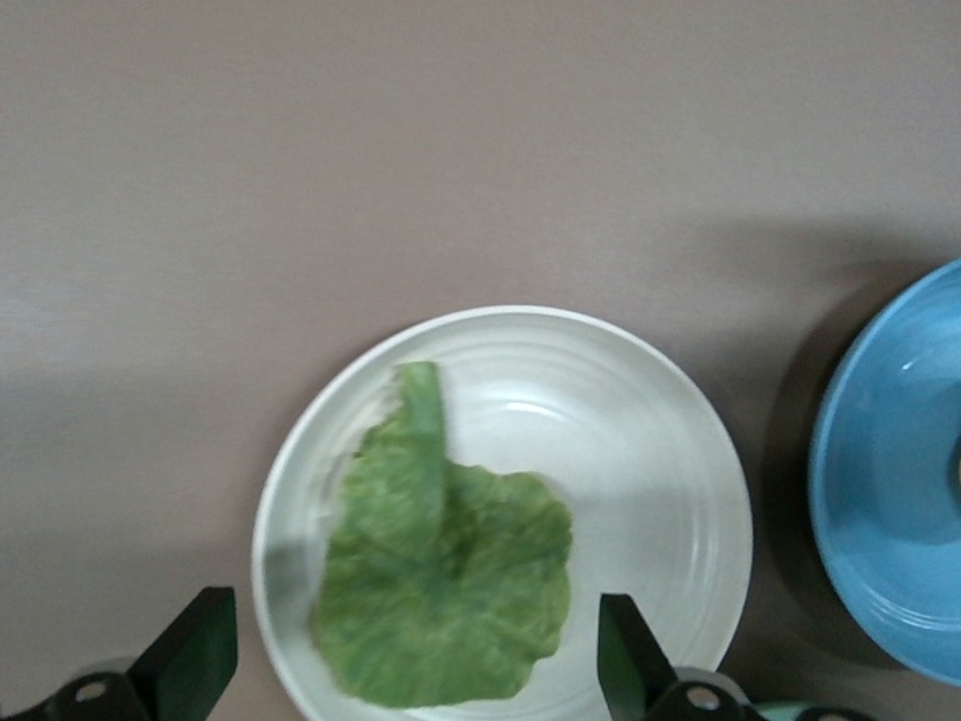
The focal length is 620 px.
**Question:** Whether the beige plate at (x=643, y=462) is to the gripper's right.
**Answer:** yes

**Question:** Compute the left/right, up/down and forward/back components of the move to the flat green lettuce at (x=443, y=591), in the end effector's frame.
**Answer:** 0.5 cm right, then 2.6 cm down, then 8.1 cm forward

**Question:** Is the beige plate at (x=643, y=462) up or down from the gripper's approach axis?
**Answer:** up

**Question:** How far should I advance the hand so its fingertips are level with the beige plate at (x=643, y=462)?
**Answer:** 10.0 cm

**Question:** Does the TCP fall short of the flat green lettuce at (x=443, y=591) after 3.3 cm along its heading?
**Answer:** yes

